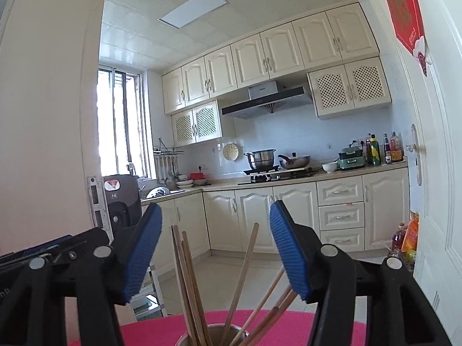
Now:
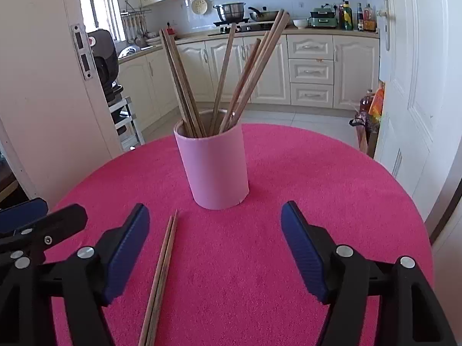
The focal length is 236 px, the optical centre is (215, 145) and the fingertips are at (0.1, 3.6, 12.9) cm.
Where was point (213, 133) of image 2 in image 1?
out of view
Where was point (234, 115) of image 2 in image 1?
[247, 334]
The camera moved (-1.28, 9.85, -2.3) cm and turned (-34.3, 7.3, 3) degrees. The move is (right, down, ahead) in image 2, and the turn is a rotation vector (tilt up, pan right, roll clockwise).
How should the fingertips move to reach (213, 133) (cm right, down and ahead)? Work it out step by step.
In image 1: out of view, so can't triangulate
Estimated depth ≈ 30.7 cm
Right of the camera = (x - centre x) * depth / focal length = (213 - 215) * 30.7 / 236 = -0.3 cm
Down from the camera = (y - centre y) * depth / focal length = (133 - 145) * 30.7 / 236 = -1.6 cm
Offset = (right, down, depth) - fingertips = (-0.3, -1.6, 30.7) - (0.1, 3.6, 12.9) = (-0.4, -5.2, 17.8) cm
Between the fingers? no
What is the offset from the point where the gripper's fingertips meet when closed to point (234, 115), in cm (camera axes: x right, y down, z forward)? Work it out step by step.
In image 1: (247, 334)
Lens distortion: too large to triangulate
Estimated depth ≈ 25.5 cm
Right of the camera = (x - centre x) * depth / focal length = (234 - 215) * 25.5 / 236 = 2.1 cm
Down from the camera = (y - centre y) * depth / focal length = (115 - 145) * 25.5 / 236 = -3.2 cm
Offset = (right, down, depth) - fingertips = (2.1, -3.2, 25.5) - (0.1, 3.6, 12.9) = (2.0, -6.8, 12.6) cm
Between the fingers? no
